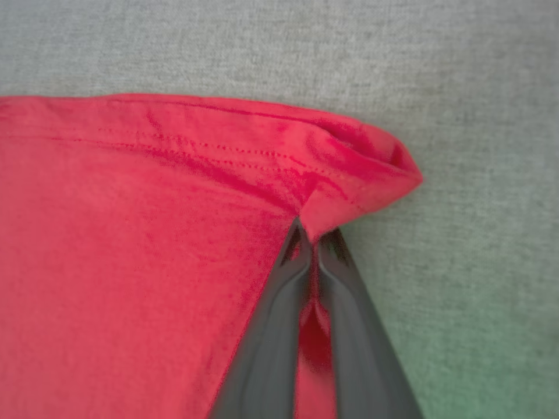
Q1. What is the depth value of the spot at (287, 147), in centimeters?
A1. Approx. 10.1 centimeters.

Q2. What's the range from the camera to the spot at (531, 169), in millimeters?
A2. Approx. 80 millimeters.

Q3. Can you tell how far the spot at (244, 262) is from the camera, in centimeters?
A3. Approx. 10.6 centimeters.

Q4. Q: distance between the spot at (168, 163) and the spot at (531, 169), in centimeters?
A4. Approx. 12.5 centimeters.

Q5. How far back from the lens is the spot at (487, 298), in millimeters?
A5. Approx. 83 millimeters.

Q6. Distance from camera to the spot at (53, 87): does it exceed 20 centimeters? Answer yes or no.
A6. No.

